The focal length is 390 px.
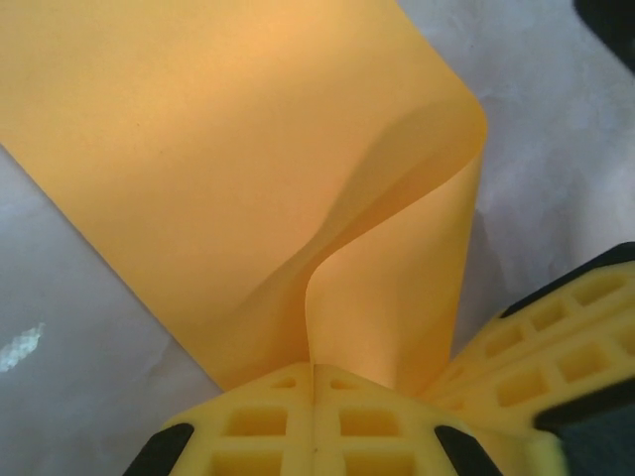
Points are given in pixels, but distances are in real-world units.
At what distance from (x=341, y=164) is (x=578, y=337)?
0.064m

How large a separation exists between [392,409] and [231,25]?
0.292 ft

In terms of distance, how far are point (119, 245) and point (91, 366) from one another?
25mm

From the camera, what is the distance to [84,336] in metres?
0.077

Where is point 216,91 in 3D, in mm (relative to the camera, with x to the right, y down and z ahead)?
(-21, -34, 88)

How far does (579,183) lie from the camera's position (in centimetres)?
14.4

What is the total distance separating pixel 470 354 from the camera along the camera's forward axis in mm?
102

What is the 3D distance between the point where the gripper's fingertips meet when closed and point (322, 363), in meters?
0.006

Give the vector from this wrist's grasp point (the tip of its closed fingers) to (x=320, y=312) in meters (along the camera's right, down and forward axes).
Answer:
(0.002, -0.016, 0.004)

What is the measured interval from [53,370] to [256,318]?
4.1 centimetres

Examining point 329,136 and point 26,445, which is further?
point 329,136

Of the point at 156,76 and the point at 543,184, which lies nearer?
the point at 156,76

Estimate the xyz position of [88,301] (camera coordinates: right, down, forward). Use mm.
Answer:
(-44, 12, 77)

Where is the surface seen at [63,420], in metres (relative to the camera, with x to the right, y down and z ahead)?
(-0.048, 0.035, 0.075)

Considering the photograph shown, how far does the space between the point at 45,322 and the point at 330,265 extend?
62 mm

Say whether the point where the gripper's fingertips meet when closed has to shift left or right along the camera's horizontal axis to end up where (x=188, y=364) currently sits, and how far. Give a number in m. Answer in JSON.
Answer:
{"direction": "left", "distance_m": 0.028}

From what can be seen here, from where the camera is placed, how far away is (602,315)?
3.06 inches

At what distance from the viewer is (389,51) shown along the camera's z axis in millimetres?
108

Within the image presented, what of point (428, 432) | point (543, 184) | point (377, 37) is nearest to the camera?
point (428, 432)

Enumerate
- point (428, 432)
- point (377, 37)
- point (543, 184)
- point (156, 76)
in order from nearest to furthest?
point (428, 432)
point (156, 76)
point (377, 37)
point (543, 184)

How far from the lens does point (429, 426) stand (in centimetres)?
6.4

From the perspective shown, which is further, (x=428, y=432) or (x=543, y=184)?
(x=543, y=184)

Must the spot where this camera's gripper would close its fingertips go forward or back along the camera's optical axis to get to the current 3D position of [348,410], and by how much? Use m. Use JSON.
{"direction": "back", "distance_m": 0.023}

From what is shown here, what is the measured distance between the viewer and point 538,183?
0.134 metres

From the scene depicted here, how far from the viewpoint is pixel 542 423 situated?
6.1 centimetres

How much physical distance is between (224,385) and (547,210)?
121 millimetres

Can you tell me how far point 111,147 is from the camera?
0.079 meters
